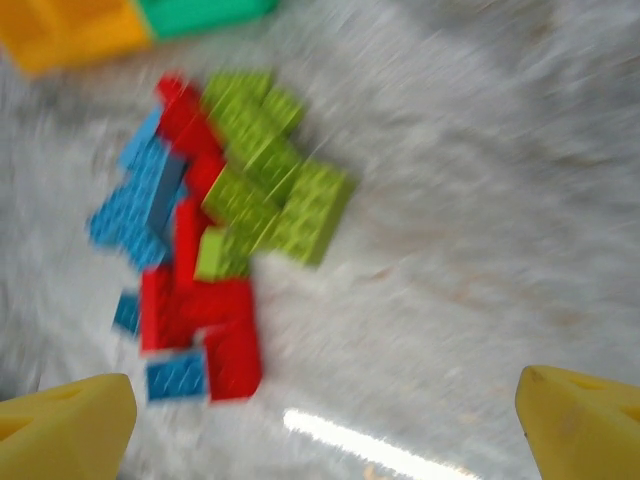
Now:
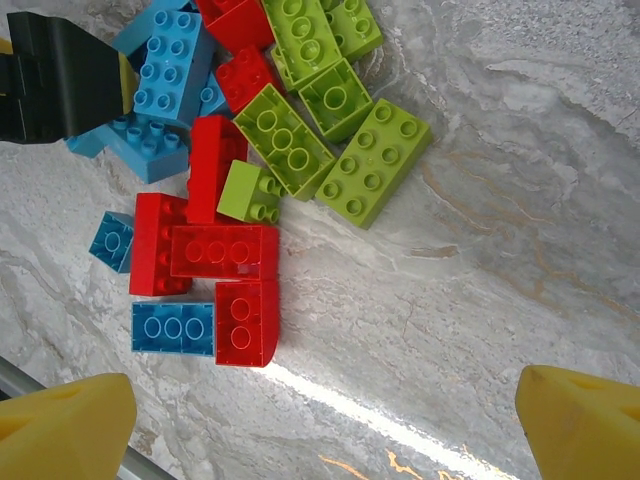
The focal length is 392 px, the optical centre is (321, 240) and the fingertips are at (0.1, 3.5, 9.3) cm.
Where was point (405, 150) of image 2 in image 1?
[328, 196]
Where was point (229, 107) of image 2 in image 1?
[196, 198]
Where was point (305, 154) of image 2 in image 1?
[256, 218]
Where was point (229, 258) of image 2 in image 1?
[212, 310]
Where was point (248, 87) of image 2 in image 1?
[207, 180]
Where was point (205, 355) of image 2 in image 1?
[204, 397]
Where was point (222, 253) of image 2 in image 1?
[206, 307]
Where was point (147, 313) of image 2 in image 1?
[157, 371]
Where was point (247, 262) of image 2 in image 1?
[226, 311]
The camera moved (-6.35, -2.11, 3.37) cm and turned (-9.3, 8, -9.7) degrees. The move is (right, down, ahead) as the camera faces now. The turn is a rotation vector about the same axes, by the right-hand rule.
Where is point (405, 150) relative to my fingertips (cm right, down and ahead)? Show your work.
In image 1: (328, 196)
Lens distortion: small
Without the rotation = (328, 196) rotated by (9.3, -8, 9.7) degrees = (286, 127)
Shift in x = 286 - 405 = -119 px
Pixels from centre = 286 - 321 = -35 px
Depth = (focal length × move right - pixels from centre × move ahead) / shift = (392 × (-6.35) - (-35) × 3.37) / (-119) = (-2489.2 - (-117.95)) / (-119) = -2371.25 / (-119) = 19.9 cm
Right of the camera = (x - centre x) × depth / focal length = (405 - 321) × 19.9 / 392 = 4.3 cm
Down from the camera = (y - centre y) × depth / focal length = (150 - 240) × 19.9 / 392 = -4.6 cm
From the fingertips = (right, down, depth) - fingertips = (4.3, -4.6, 19.9) - (0.1, 3.5, 9.3) = (4.2, -8.1, 10.6) cm
Is that point where the fingertips would close? no
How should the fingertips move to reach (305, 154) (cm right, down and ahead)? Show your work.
In image 1: (256, 218)
Lens distortion: small
Without the rotation = (256, 218) rotated by (9.3, -8, 9.7) degrees = (206, 135)
Shift in x = 206 - 305 = -99 px
Pixels from centre = 206 - 321 = -115 px
Depth = (focal length × move right - pixels from centre × move ahead) / shift = (392 × (-6.35) - (-115) × 3.37) / (-99) = (-2489.2 - (-387.55)) / (-99) = -2101.65 / (-99) = 21.2 cm
Right of the camera = (x - centre x) × depth / focal length = (305 - 321) × 21.2 / 392 = -0.9 cm
Down from the camera = (y - centre y) × depth / focal length = (154 - 240) × 21.2 / 392 = -4.7 cm
From the fingertips = (right, down, depth) - fingertips = (-0.9, -4.7, 21.2) - (0.1, 3.5, 9.3) = (-1.0, -8.2, 11.9) cm
Is that point where the fingertips would close? no
